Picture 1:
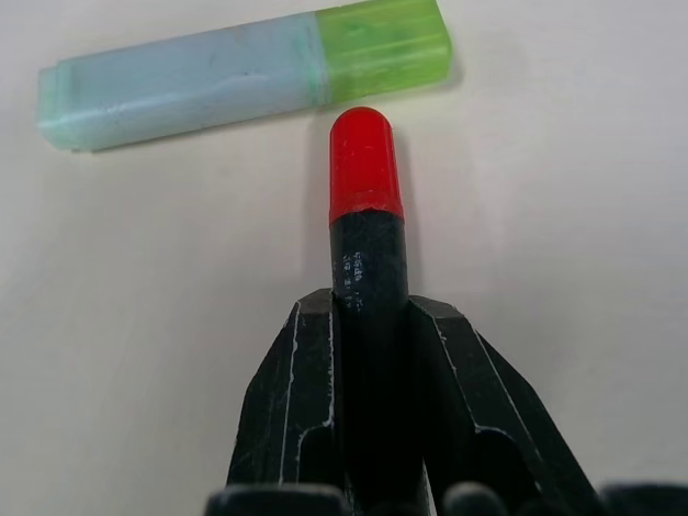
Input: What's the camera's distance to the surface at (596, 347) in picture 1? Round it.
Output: 11 cm
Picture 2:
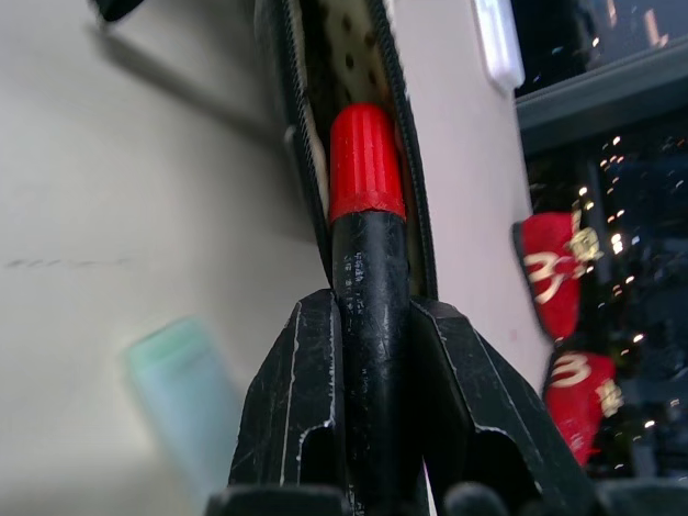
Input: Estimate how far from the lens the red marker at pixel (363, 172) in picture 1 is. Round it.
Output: 10 cm
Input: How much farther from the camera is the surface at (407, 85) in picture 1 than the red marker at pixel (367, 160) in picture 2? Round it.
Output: 2 cm
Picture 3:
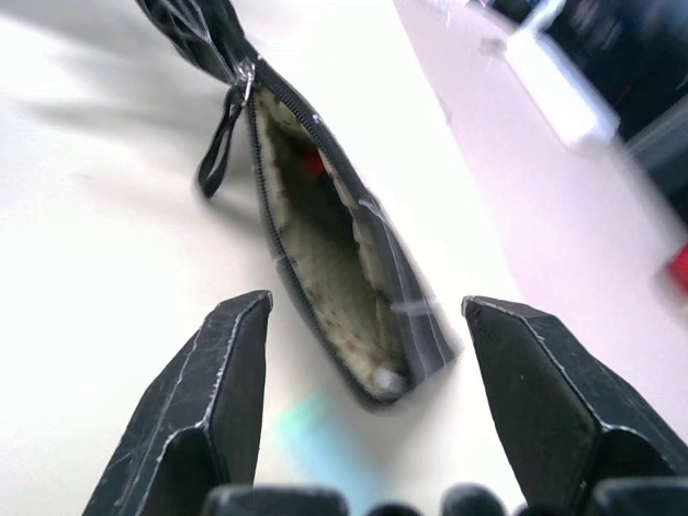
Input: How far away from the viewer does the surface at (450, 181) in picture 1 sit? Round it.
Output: 12 cm
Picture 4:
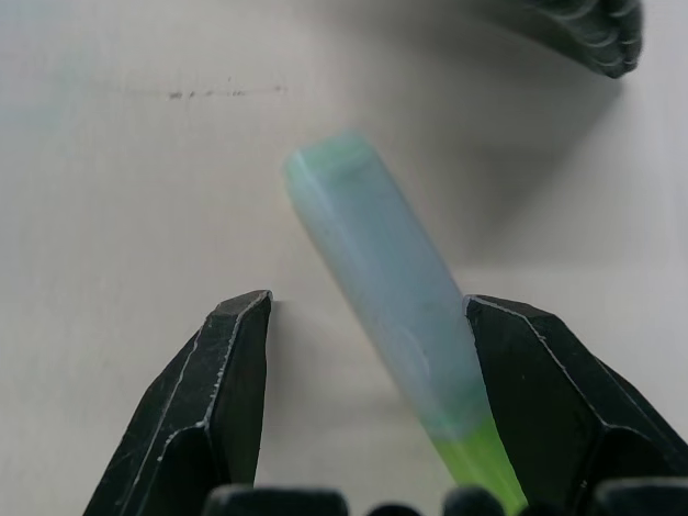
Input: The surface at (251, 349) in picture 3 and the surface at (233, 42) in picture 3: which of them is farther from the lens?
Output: the surface at (233, 42) in picture 3
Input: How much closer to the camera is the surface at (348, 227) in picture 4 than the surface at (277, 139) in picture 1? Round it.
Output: 2 cm
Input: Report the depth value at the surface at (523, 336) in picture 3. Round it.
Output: 8 cm
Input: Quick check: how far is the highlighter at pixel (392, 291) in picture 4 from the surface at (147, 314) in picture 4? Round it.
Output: 6 cm
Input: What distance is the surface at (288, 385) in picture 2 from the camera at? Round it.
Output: 6 cm
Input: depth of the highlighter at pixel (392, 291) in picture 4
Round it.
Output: 11 cm
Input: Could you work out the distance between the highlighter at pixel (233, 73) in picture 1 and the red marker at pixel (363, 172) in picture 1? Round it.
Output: 5 cm
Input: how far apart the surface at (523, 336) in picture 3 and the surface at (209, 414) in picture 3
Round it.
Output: 5 cm
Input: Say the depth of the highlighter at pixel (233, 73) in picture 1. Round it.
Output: 12 cm
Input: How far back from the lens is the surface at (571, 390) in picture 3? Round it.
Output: 6 cm
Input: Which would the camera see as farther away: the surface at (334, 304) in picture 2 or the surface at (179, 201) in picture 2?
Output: the surface at (179, 201) in picture 2
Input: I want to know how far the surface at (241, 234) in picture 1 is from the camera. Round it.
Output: 12 cm
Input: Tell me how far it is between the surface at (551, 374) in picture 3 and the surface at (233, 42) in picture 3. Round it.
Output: 19 cm
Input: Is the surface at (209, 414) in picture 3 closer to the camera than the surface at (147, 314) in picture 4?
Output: yes
